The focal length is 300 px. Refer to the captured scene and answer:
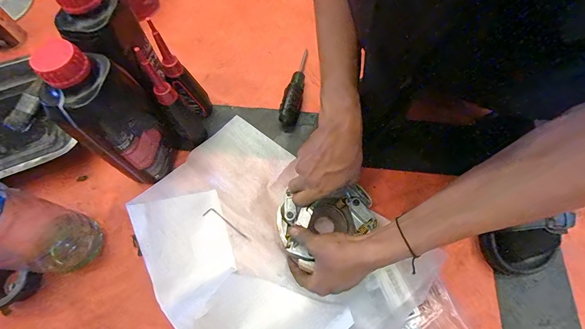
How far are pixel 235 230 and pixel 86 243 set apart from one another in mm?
218

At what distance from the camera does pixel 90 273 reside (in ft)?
1.40

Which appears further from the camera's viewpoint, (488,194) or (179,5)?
(179,5)

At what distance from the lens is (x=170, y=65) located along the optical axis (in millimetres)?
430

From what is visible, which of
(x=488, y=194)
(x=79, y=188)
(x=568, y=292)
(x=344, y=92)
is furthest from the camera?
(x=79, y=188)

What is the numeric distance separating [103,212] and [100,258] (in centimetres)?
7.3

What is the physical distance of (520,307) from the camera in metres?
0.40

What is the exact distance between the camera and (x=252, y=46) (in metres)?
0.60

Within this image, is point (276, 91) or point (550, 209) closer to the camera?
point (550, 209)

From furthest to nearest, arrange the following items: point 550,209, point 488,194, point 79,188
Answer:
point 79,188
point 488,194
point 550,209

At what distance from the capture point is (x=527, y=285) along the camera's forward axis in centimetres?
40.7

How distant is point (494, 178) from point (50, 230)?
56.7 cm

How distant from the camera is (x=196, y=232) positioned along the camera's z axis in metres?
0.43

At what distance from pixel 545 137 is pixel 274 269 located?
1.110 ft

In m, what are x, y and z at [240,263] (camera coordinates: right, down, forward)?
(-0.073, 0.140, 0.420)

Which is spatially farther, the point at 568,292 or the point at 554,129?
the point at 568,292

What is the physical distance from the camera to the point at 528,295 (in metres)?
0.40

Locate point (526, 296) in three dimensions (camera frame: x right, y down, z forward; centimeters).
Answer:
(32.0, 18.0, 40.4)

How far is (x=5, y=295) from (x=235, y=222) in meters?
0.30

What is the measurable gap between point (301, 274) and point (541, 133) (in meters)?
0.30

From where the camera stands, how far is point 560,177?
230 millimetres

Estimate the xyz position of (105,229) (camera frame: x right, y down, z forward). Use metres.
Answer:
(-0.284, 0.099, 0.450)

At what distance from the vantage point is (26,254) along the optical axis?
0.41 metres
